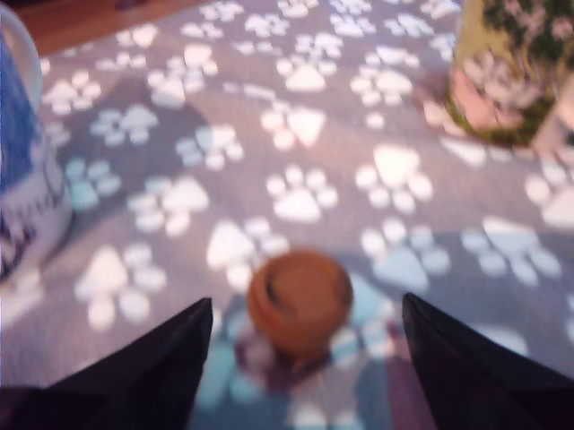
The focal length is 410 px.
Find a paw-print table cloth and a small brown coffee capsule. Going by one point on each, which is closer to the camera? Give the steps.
Paw-print table cloth: at (296, 124), depth ≈ 19.5 cm
Small brown coffee capsule: at (300, 302), depth ≈ 11.0 cm
Compare the depths: 11.0 < 19.5
Closer: small brown coffee capsule
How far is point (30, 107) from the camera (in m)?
0.137
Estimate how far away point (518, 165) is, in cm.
17.5
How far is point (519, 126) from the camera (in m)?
0.190
